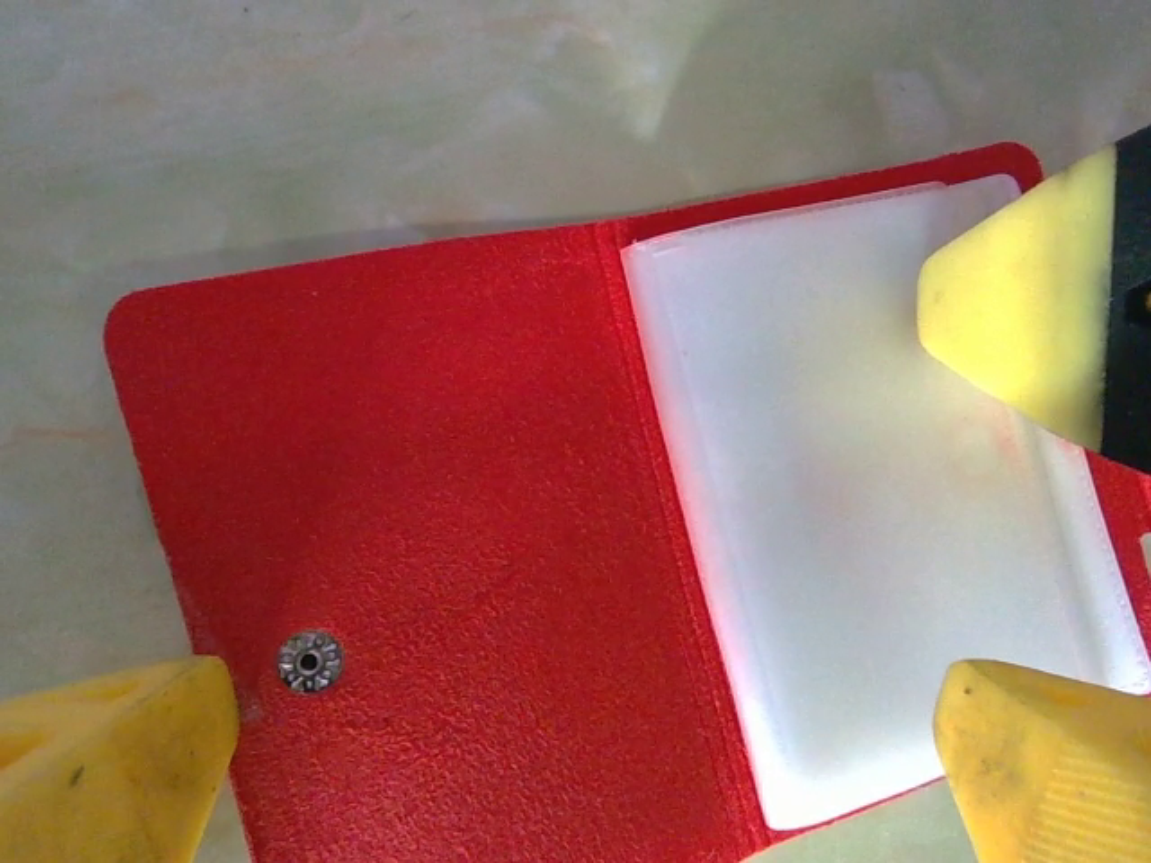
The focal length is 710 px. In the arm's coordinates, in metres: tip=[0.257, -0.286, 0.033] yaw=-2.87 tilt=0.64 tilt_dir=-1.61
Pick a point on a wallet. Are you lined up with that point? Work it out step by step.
Wallet: at (430, 520)
Where the gripper would land if lowered vertically: (559, 628)
Offset right in the image ≈ -0.020 m
Offset up in the image ≈ 0.017 m
Image right, in the arm's axes = (cos(yaw), sin(yaw)) = (cos(-2.87), sin(-2.87)) = (-0.963, -0.268)
Image up, in the arm's axes = (-sin(yaw), cos(yaw)) = (0.268, -0.963)
Move = offset right · image right + offset up · image up = -0.020 · (-0.963, -0.268) + 0.017 · (0.268, -0.963) = (0.024, -0.011) m
New position = tip + move = (0.257, -0.286) + (0.024, -0.011) = (0.281, -0.297) m
Length of the move = √(0.024² + (-0.011)²) = 0.026 m
Lined up (within 0.02 m)? 0.026 ≥ 0.02, so no
